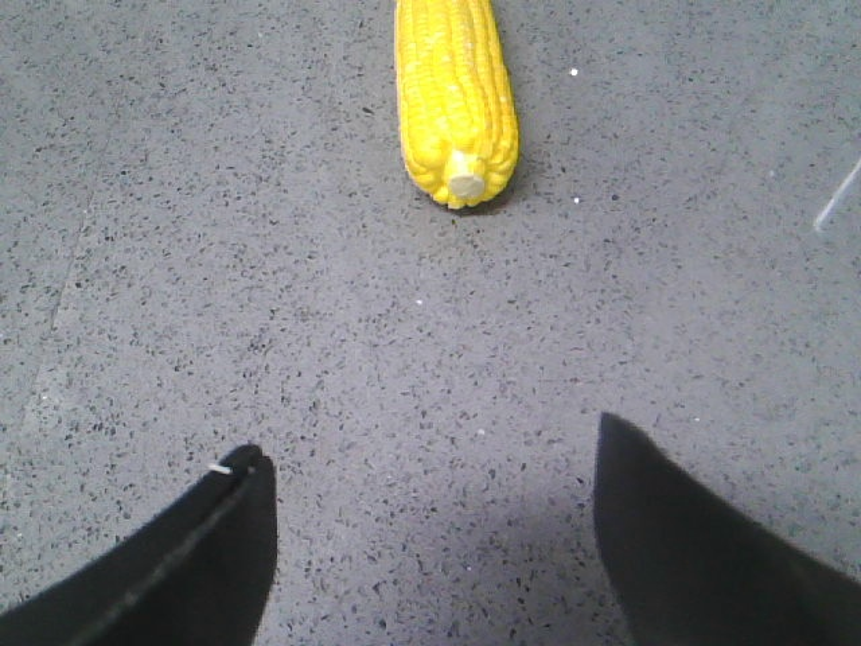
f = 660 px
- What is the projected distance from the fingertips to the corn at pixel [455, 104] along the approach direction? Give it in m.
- About 0.180 metres along the axis.
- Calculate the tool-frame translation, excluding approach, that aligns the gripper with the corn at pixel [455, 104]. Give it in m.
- It's 0.007 metres to the right and 0.054 metres up.
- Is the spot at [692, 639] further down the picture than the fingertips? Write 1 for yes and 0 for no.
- 1.
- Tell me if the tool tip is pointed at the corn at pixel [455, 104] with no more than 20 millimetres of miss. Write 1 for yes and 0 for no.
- 0
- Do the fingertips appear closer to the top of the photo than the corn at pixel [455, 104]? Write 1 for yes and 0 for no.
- 0.
